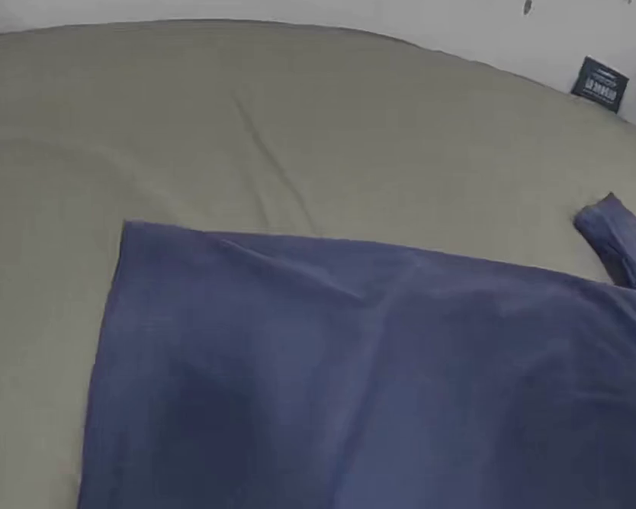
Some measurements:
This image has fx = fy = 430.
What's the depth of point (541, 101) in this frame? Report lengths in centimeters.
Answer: 82.8
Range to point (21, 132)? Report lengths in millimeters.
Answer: 386
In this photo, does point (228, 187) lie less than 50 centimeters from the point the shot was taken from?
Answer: yep
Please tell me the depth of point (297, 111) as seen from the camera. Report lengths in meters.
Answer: 0.475
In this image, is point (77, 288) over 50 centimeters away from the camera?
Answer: nope
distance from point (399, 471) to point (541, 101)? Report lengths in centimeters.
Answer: 89.0
